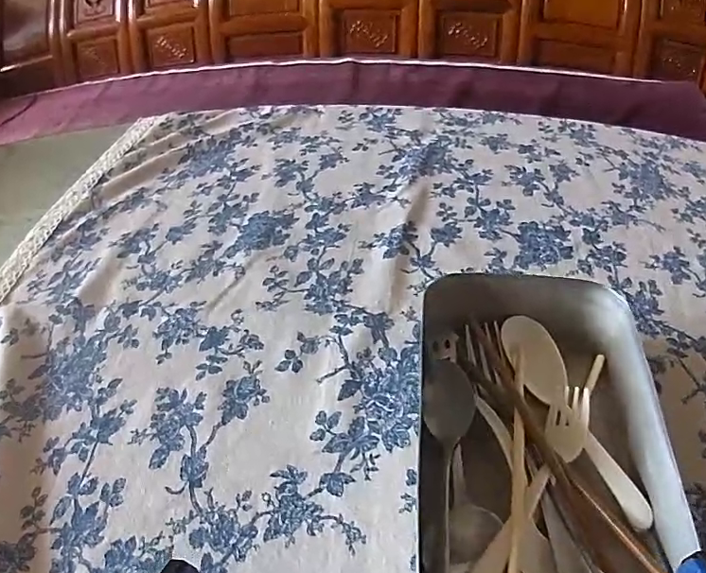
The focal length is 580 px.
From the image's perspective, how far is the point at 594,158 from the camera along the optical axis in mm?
582

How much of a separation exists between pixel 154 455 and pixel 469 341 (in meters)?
0.201

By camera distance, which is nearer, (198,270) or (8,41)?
(198,270)

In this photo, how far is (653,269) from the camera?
1.397ft

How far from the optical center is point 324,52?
1277 mm

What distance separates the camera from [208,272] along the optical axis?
44.8 cm

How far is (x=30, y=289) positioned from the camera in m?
0.459

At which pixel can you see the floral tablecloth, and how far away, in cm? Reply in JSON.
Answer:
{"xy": [273, 361], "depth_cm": 36.8}

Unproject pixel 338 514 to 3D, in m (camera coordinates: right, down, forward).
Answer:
(-0.009, 0.115, 0.280)

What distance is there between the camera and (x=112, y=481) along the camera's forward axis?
0.997 feet

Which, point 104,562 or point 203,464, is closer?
point 104,562

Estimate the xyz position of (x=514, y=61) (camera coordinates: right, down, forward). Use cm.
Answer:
(33.9, -51.8, 121.1)

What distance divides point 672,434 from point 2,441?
16.51 inches

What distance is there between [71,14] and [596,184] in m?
1.413

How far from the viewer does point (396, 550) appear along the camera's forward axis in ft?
0.861

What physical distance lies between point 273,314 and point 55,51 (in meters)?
1.400

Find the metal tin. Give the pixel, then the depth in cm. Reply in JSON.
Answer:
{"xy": [660, 454], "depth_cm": 24.3}

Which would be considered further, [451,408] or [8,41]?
[8,41]

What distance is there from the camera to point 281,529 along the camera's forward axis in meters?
0.275
